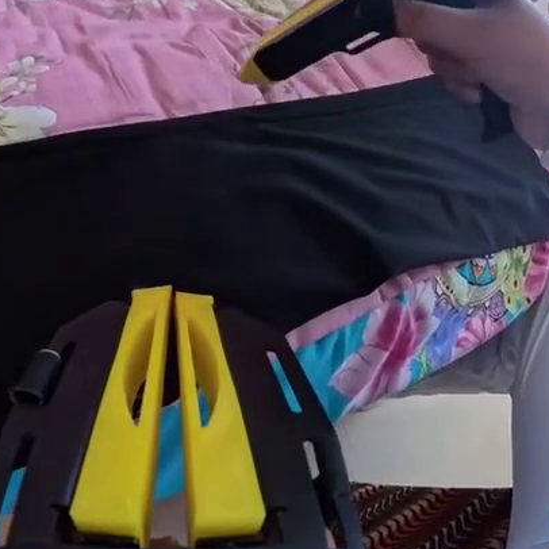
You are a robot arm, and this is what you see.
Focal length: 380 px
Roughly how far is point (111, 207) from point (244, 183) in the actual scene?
Around 113mm

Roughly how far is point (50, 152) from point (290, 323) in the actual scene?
Around 238mm

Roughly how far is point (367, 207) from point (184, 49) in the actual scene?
Around 278mm

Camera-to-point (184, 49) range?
Around 400mm

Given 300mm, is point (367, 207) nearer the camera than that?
Nope

